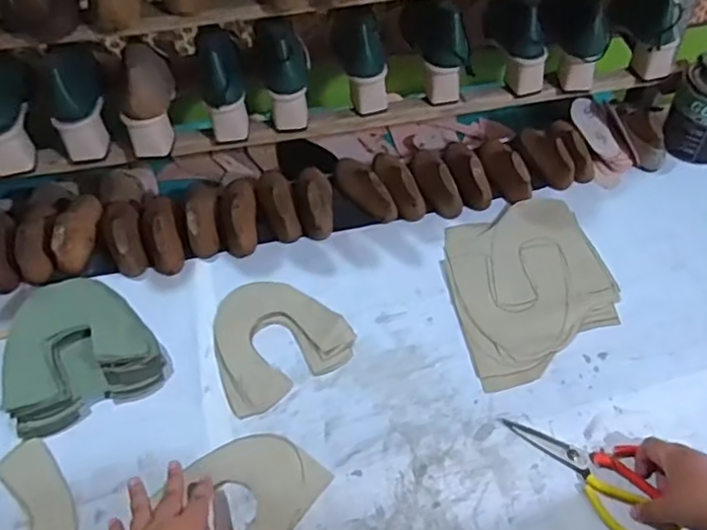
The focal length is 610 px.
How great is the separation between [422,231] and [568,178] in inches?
9.52

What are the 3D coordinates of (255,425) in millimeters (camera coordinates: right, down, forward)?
(-114, 190, 739)

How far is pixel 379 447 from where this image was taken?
71.5 cm

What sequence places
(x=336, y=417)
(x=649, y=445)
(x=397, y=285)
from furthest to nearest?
1. (x=397, y=285)
2. (x=336, y=417)
3. (x=649, y=445)

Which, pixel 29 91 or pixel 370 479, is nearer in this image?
pixel 370 479

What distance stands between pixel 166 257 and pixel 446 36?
0.489 metres

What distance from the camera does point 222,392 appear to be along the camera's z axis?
773 mm

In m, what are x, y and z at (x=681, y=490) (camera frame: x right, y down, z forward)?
(0.326, 0.224, 0.579)

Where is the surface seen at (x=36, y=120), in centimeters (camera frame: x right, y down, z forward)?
(-42.9, -19.6, 88.7)

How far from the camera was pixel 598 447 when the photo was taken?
68.6cm

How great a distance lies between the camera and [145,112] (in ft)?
2.677

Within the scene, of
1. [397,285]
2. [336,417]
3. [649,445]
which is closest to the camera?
[649,445]

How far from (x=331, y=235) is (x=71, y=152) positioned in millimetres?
360

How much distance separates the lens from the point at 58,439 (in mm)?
748

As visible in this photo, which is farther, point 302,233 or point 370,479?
point 302,233

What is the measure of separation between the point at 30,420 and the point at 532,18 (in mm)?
815

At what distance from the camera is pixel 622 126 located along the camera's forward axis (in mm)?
955

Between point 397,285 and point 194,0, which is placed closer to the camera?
point 194,0

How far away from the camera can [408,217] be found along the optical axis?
915 millimetres

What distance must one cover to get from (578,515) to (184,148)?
2.263 ft

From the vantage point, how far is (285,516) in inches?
26.66

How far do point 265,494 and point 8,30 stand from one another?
0.581 metres

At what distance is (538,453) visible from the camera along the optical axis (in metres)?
0.693
